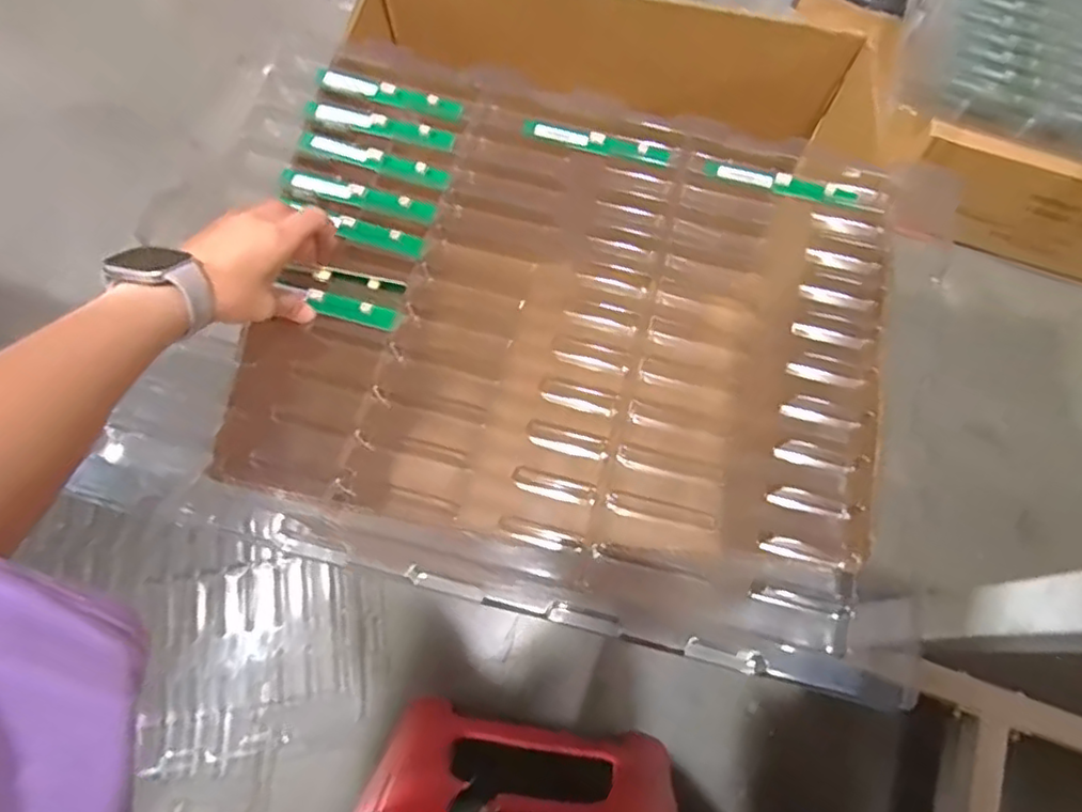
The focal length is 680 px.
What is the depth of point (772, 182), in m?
0.62
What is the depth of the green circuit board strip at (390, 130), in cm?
62.6
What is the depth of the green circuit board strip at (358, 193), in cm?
60.3
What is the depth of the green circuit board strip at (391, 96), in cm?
64.2
